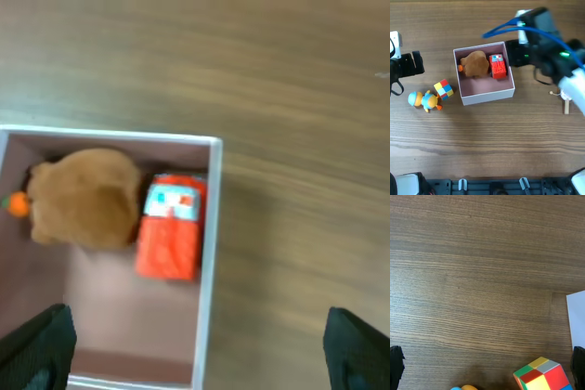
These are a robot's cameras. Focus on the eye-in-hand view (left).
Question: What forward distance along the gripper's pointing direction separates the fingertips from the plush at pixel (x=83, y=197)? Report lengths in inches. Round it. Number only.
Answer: 8

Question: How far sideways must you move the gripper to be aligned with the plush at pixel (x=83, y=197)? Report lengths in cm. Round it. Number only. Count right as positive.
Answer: -10

